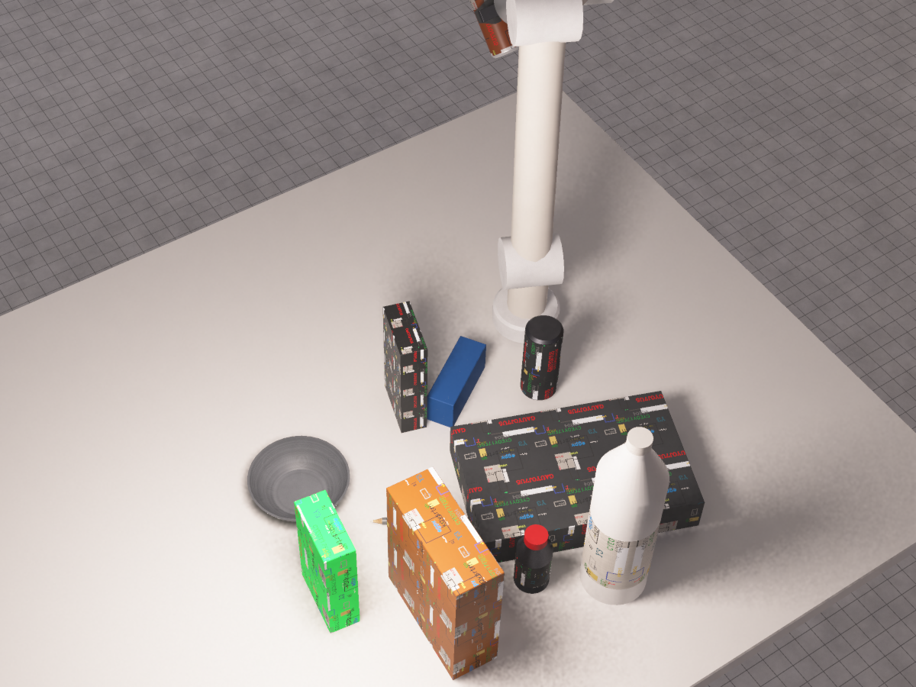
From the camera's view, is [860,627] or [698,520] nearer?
[698,520]

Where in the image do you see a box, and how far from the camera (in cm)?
(443, 572), 175.8 cm

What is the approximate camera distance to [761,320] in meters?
2.287

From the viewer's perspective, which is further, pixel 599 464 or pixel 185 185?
pixel 185 185

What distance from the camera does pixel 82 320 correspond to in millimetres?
2257

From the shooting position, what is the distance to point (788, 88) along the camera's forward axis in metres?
3.843

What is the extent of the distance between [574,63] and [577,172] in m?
1.476

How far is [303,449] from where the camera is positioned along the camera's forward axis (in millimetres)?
2090

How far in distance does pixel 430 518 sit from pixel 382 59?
227.6 cm

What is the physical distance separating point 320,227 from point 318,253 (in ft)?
0.181

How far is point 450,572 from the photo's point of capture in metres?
1.758

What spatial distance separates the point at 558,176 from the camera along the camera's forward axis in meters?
2.470

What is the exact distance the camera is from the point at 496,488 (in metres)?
2.015

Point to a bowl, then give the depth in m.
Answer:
[296, 474], 2.087 m

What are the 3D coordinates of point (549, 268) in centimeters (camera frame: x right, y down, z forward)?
(13.0, -10.6, 214.5)

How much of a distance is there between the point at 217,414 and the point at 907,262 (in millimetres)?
1922

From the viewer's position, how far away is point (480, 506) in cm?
199.7

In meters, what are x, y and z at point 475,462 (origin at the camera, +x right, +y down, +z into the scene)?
(0.023, 0.159, 2.041)

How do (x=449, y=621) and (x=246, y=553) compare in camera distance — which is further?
(x=246, y=553)
